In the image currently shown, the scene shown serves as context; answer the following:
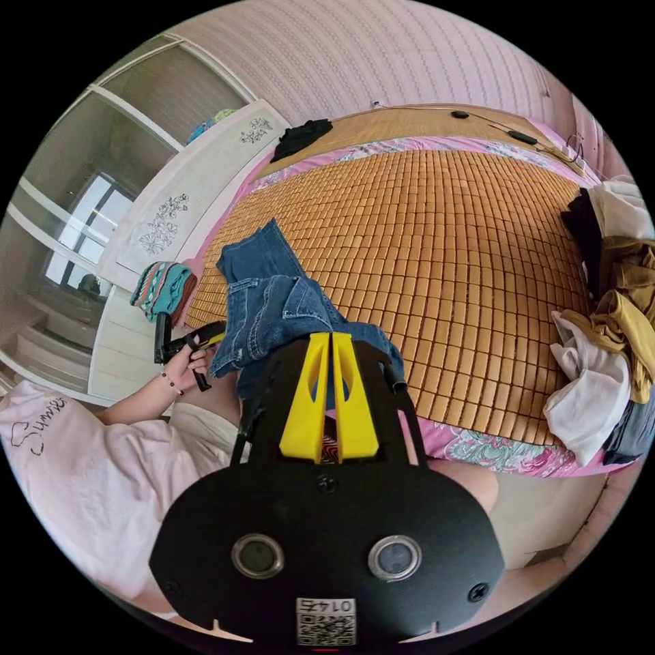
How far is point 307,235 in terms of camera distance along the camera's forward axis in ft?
1.71

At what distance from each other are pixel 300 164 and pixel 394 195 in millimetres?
720

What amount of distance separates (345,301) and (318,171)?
68.7 centimetres

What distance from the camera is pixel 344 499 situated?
0.04 metres

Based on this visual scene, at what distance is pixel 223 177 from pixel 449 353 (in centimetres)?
157.8

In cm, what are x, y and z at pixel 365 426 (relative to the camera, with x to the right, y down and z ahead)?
(1.4, 3.4, 6.6)

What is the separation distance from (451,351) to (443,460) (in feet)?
0.62

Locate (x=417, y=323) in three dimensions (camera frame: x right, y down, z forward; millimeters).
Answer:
(156, -19, 315)

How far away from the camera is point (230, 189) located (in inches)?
38.63

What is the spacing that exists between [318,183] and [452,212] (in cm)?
52.1

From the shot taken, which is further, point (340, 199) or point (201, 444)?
point (340, 199)

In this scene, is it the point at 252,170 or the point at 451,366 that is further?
the point at 252,170

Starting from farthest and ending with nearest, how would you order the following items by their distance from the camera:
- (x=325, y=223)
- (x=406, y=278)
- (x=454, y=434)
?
(x=325, y=223) > (x=406, y=278) > (x=454, y=434)

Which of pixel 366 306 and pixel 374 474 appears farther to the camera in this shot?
pixel 366 306

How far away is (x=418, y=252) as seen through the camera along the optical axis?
354 mm

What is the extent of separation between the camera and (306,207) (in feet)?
1.89

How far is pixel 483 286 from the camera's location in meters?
0.27

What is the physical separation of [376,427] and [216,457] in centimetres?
37.0

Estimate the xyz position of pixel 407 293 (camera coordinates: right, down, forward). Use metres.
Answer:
(0.150, -0.079, 0.341)

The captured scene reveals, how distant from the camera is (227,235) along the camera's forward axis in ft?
2.67

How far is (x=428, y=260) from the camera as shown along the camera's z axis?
1.109 ft

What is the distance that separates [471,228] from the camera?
1.002 feet

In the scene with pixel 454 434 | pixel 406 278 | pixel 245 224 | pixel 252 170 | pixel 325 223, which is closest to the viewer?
pixel 454 434
